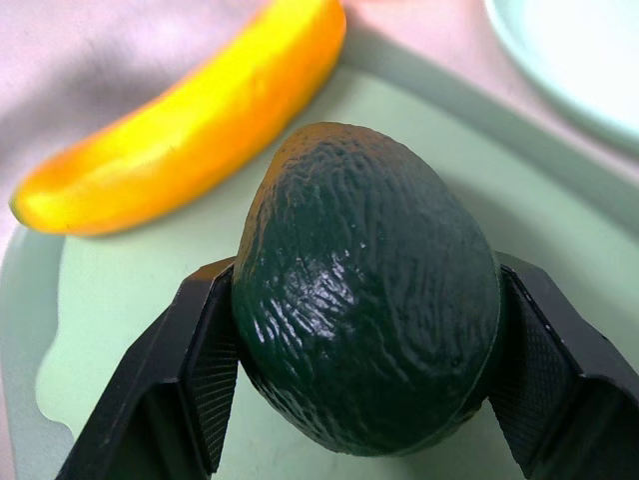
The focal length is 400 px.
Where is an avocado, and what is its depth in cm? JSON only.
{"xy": [366, 290], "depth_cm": 6.0}
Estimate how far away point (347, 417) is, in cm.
6.1
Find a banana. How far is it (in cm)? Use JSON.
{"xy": [167, 152], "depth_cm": 13.4}
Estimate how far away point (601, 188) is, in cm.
11.0
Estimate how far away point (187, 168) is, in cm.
13.7
